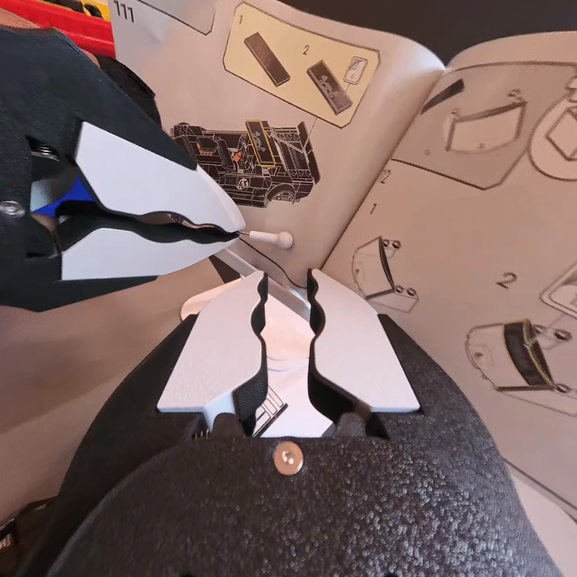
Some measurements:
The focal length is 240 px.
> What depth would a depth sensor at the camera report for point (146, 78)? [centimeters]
16.0
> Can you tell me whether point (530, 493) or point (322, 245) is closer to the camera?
point (322, 245)
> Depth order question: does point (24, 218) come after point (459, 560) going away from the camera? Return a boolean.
True
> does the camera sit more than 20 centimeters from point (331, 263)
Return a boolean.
False
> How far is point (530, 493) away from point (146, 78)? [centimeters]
53.5
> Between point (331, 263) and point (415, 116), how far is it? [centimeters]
7.5
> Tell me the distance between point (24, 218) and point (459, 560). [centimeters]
13.6
